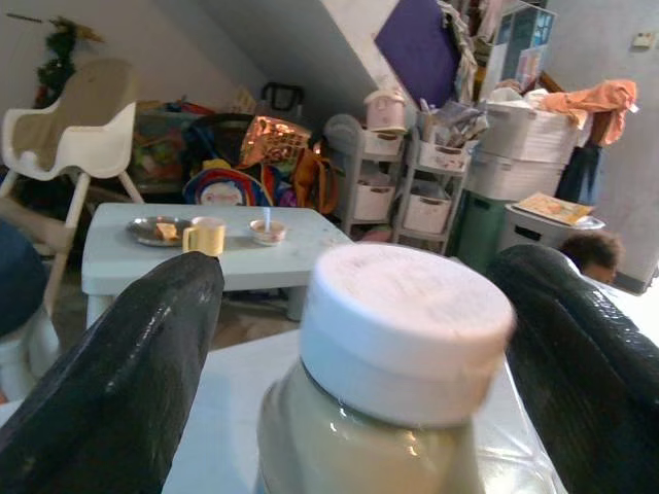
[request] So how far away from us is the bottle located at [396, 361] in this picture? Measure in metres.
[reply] It's 0.064 m away.
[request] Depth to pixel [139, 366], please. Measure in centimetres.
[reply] It's about 6.2 cm away.
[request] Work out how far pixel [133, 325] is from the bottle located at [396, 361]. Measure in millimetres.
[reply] roughly 41 mm
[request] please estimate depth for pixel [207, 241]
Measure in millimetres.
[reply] About 1003 mm.
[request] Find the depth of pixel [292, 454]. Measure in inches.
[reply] Looks like 3.2 in.
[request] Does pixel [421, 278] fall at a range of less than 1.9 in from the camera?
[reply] No
